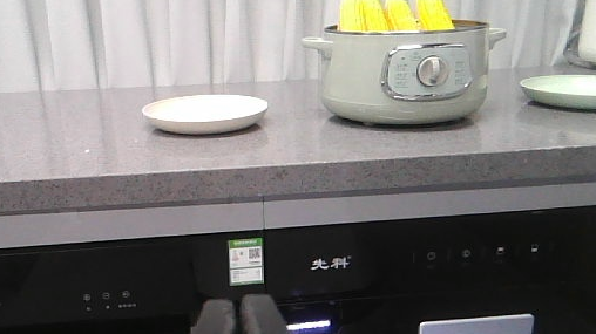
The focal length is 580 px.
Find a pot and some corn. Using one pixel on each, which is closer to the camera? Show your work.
Pot: pixel (383, 77), depth ≈ 80.1 cm
Corn: pixel (432, 11), depth ≈ 92.1 cm
Compare the depths: 80.1 < 92.1
Answer: pot
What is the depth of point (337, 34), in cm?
84.5
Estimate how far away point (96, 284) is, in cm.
74.8
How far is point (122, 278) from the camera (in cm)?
74.9
